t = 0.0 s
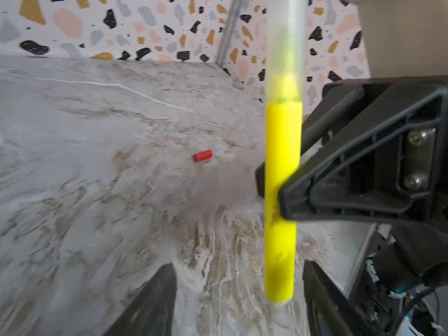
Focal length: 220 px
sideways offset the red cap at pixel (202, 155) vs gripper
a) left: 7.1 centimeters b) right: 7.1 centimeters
a) left: 7.1 centimeters
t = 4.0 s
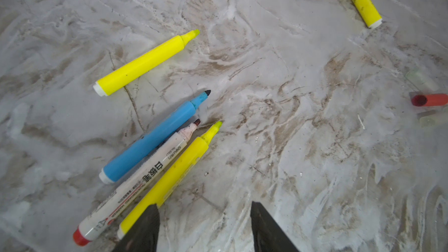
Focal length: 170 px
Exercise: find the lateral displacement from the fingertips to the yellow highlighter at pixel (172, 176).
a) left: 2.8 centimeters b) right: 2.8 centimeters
a) left: 2.8 centimeters
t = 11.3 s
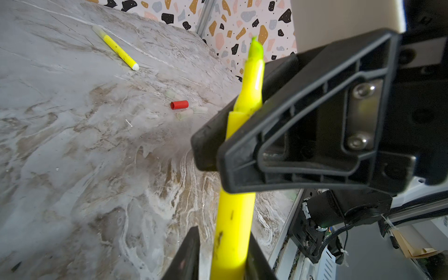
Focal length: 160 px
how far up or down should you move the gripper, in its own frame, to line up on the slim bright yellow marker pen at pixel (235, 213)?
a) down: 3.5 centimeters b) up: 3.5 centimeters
b) up: 3.5 centimeters
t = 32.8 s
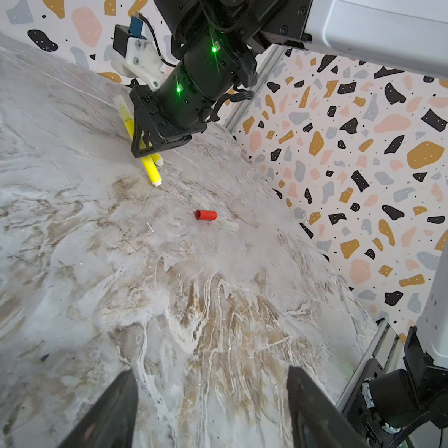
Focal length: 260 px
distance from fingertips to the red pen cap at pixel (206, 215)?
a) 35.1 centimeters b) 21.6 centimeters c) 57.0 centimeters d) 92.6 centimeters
a) 35.1 centimeters
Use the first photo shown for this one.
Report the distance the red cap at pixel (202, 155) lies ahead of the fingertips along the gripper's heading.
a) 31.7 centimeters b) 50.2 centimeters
a) 31.7 centimeters
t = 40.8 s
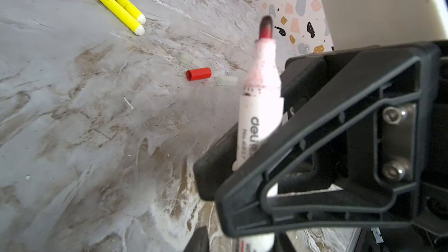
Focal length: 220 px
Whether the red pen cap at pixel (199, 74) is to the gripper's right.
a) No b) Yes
a) No
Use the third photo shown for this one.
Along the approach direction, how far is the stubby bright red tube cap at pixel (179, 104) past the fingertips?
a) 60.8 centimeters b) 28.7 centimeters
b) 28.7 centimeters
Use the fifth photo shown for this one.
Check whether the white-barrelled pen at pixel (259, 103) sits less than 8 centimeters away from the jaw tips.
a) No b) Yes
b) Yes
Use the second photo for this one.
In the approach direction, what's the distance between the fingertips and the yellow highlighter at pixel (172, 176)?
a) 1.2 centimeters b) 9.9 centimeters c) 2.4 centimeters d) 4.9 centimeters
d) 4.9 centimeters
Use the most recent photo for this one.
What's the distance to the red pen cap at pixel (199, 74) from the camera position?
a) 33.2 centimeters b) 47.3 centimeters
a) 33.2 centimeters
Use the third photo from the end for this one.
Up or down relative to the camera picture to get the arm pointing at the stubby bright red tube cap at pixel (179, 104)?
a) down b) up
b) up
